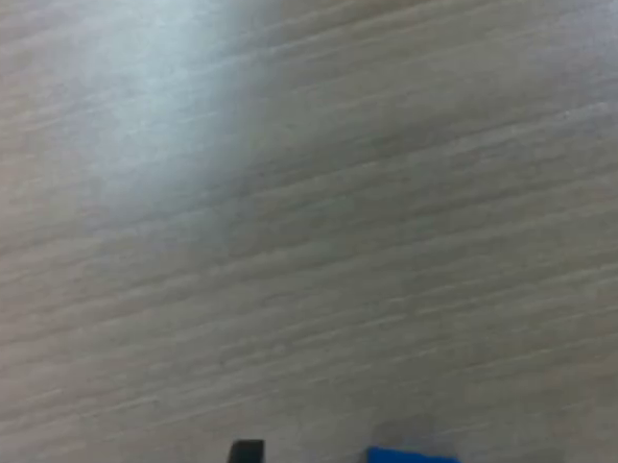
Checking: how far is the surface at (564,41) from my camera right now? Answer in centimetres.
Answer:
16.6cm.
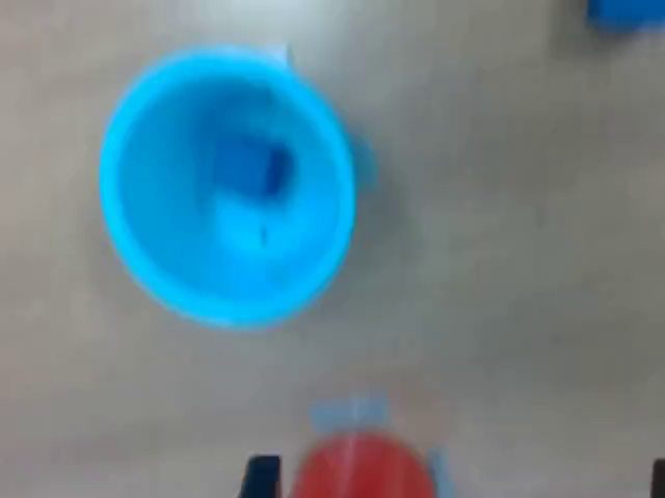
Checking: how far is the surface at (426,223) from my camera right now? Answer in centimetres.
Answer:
30.8cm.
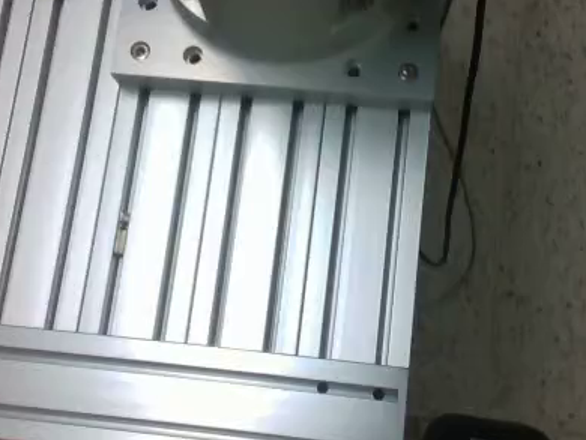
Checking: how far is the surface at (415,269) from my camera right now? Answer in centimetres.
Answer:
49.1cm.
